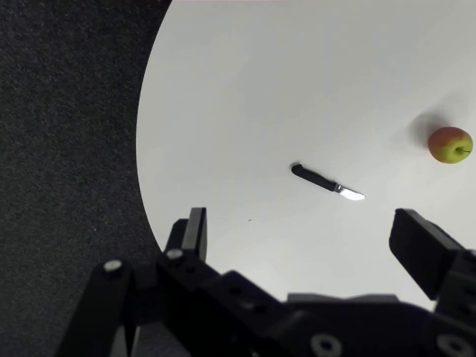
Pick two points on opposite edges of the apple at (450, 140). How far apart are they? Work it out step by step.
Real size ≈ 6.6 cm
Opposite edges: (450, 127), (450, 163)
Size in the image = 163 - 127 = 36 px
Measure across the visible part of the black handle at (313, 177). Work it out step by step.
Real size ≈ 10.1 cm
Opposite edges: (292, 166), (334, 188)
Size in the image = √((334 - 292)² + (188 - 166)²) = 47 px
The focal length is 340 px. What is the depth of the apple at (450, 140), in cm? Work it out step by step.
Distance from the camera = focal length × real size / size in the image = 340 × 6.6 / 36 = 62.3 cm
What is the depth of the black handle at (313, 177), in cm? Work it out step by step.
Distance from the camera = focal length × real size / size in the image = 340 × 10.1 / 47 = 73.1 cm
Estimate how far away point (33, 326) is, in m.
1.901
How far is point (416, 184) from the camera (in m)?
0.710
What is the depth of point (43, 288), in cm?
178.1
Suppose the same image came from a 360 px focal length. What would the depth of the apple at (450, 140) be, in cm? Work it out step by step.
Distance from the camera = focal length × real size / size in the image = 360 × 6.6 / 36 = 66.0 cm
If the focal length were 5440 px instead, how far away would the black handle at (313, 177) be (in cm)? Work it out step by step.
Distance from the camera = focal length × real size / size in the image = 5440 × 10.1 / 47 = 1169.0 cm
